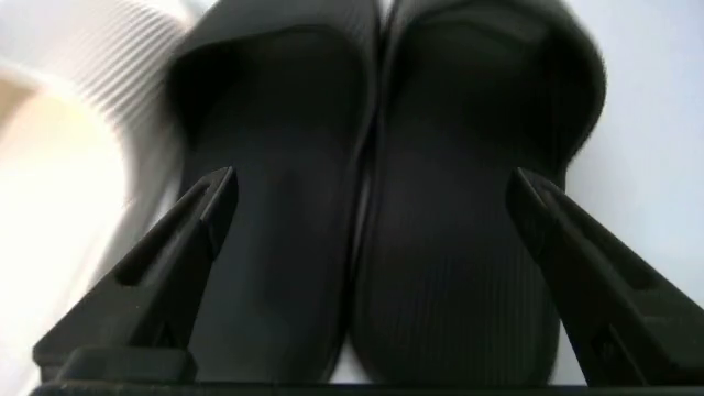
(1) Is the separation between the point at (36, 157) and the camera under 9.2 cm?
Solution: No
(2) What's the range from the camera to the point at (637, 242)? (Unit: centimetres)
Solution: It's 17.6 cm away.
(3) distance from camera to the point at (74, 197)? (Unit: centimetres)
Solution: 19.9 cm.
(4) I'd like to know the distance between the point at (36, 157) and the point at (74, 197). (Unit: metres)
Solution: Approximately 0.035 m.
